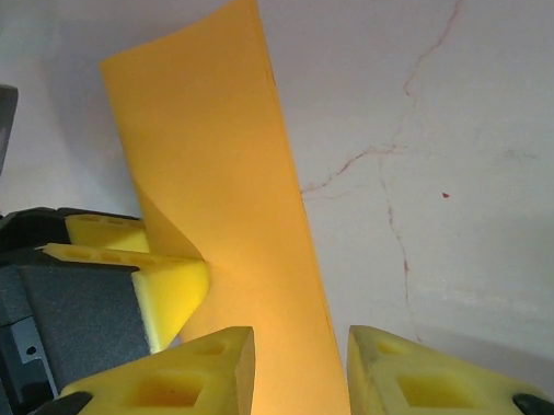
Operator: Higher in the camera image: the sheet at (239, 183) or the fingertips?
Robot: The sheet at (239, 183).
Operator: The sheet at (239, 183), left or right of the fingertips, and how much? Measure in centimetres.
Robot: 2.4 centimetres to the left.
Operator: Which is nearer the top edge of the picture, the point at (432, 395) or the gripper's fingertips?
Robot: The gripper's fingertips.
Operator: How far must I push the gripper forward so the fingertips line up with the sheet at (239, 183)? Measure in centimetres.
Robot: 8.5 centimetres.
